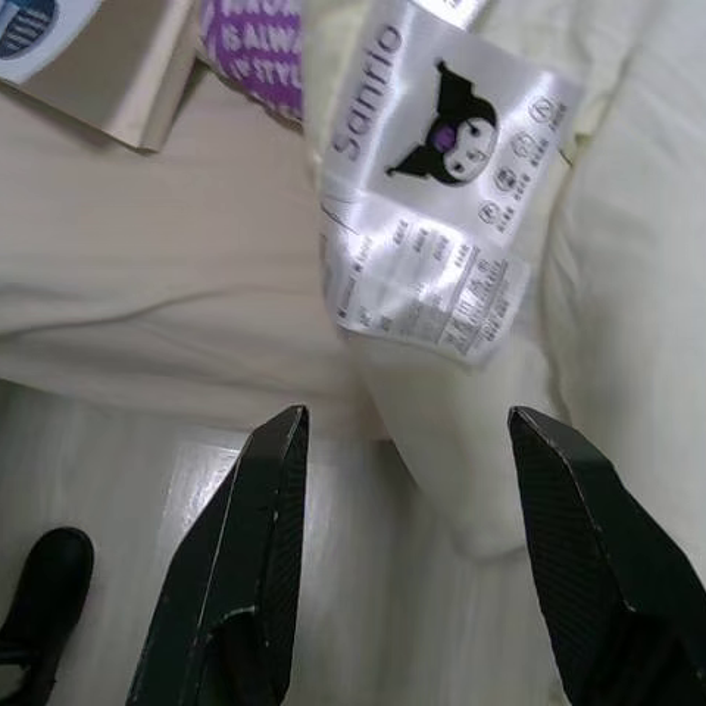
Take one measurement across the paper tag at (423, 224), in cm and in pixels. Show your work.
Real size ≈ 11.1 cm
Edge pixels: (392, 336), (476, 37)
Apparent size = sqrt((476 - 392)^2 + (336 - 37)^2) = 311 px
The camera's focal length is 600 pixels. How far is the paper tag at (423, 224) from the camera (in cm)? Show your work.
Depth = focal length * real size / apparent size = 600 * 11.1 / 311 = 21.4 cm
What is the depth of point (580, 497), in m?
0.08
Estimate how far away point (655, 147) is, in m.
0.19
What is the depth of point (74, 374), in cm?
40.4
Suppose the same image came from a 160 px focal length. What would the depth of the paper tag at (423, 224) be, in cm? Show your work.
Depth = focal length * real size / apparent size = 160 * 11.1 / 311 = 5.7 cm
